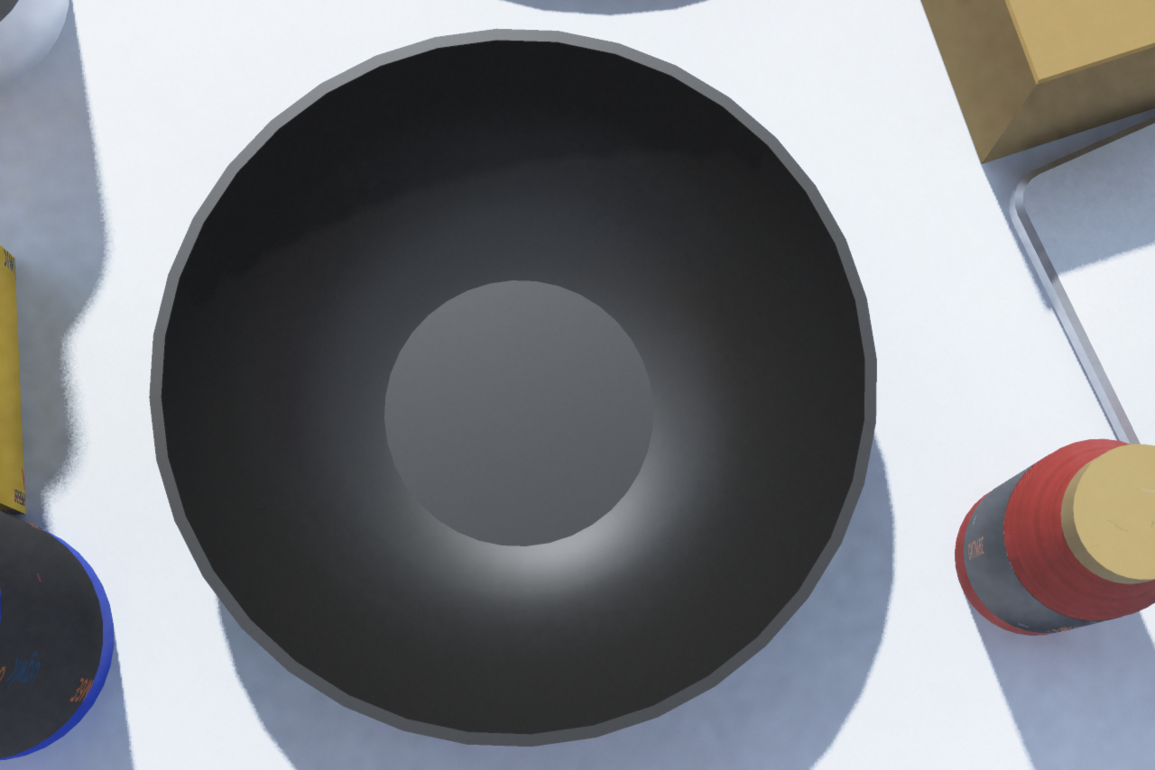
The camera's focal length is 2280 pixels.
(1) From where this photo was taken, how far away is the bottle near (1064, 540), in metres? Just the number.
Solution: 0.517
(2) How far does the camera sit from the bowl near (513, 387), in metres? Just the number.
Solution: 0.623
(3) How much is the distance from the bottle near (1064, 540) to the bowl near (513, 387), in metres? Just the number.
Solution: 0.170
